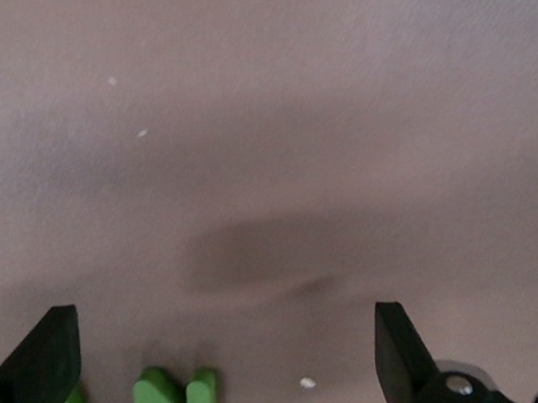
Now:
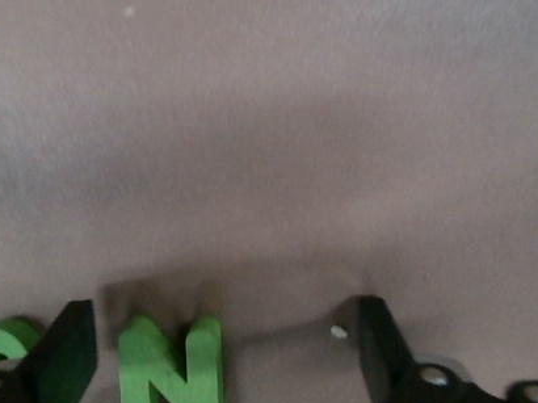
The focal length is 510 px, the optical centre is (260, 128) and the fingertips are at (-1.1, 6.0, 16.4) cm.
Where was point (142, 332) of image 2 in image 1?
[152, 382]
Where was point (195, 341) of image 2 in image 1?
[194, 389]
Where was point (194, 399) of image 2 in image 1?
out of view
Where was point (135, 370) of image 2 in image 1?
out of view
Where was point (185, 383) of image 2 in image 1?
out of view
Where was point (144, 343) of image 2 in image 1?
[154, 391]
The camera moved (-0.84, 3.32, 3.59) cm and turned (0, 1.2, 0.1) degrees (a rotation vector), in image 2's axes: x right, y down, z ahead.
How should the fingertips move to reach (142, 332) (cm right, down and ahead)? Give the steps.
Same point in image 1: (152, 382)
Lens distortion: small
Corrected for the turn = (152, 382) rotated by (0, -1.2, -0.1) degrees = (141, 383)
Parallax in y = 383 - 332 = 51 px
Pixels from centre = 383 - 128 = 255 px
Depth = (focal length × move down - pixels from centre × move ahead) / parallax = (510 × 3.32 - 255 × 3.59) / 51 = (1693.2 - 915.45) / 51 = 777.75 / 51 = 15.2 cm
Right of the camera = (x - centre x) × depth / focal length = (142 - 260) × 15.2 / 510 = -3.5 cm
Down from the camera = (y - centre y) × depth / focal length = (332 - 128) × 15.2 / 510 = 6.1 cm
From the fingertips = (right, down, depth) - fingertips = (-3.5, 6.1, 15.2) - (-1.1, 6.0, 16.4) = (-2.4, 0.1, -1.2) cm
Between the fingers? maybe
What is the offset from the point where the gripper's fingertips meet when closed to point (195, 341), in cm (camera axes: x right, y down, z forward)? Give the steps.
Same point in image 1: (194, 389)
Lens distortion: small
Corrected for the turn = (194, 389) rotated by (0, -1.2, -0.1) degrees = (184, 390)
Parallax in y = 390 - 341 = 49 px
Pixels from centre = 390 - 128 = 262 px
Depth = (focal length × move down - pixels from centre × move ahead) / parallax = (510 × 3.32 - 262 × 3.59) / 49 = (1693.2 - 940.58) / 49 = 752.62 / 49 = 15.4 cm
Right of the camera = (x - centre x) × depth / focal length = (195 - 260) × 15.4 / 510 = -2.0 cm
Down from the camera = (y - centre y) × depth / focal length = (341 - 128) × 15.4 / 510 = 6.4 cm
From the fingertips = (right, down, depth) - fingertips = (-2.0, 6.4, 15.4) - (-1.1, 6.0, 16.4) = (-0.9, 0.4, -1.0) cm
Between the fingers? yes
